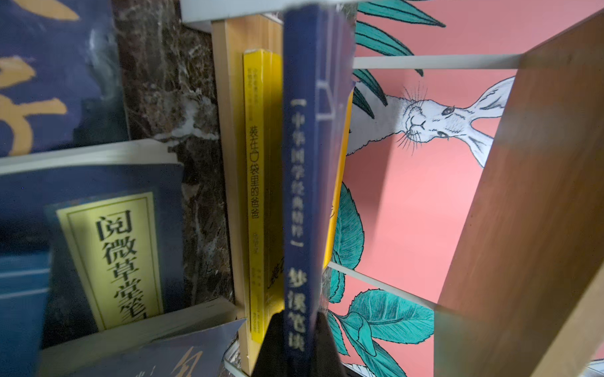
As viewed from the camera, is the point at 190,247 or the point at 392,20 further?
the point at 392,20

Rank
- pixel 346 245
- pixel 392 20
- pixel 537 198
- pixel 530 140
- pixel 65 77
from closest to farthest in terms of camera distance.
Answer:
pixel 65 77
pixel 537 198
pixel 530 140
pixel 392 20
pixel 346 245

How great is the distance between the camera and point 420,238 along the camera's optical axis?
45.5 centimetres

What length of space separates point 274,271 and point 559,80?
215 mm

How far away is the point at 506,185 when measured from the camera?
17.0cm

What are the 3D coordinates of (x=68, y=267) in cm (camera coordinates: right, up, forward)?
(-9.2, -2.9, 8.4)

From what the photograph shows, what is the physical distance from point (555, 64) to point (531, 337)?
5.92 inches

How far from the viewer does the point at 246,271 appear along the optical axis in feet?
0.561

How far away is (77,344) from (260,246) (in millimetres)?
99

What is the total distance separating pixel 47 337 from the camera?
84 mm

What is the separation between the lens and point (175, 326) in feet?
0.423

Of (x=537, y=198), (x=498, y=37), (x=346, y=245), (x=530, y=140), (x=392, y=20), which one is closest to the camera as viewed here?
(x=537, y=198)

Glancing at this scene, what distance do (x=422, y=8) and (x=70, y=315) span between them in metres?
0.485

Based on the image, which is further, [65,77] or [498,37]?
[498,37]

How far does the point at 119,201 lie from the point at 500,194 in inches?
9.60

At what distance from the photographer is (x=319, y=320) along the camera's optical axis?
0.081 meters

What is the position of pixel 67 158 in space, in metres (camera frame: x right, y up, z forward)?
(-0.083, 0.010, 0.076)

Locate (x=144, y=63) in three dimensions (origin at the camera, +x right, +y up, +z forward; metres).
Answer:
(-0.084, 0.062, 0.119)

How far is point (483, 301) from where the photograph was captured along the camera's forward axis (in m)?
0.157

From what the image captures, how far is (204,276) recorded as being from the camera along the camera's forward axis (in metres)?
0.184

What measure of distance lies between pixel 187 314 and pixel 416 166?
41.2 centimetres

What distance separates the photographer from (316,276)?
5.9cm

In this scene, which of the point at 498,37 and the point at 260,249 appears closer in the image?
the point at 260,249
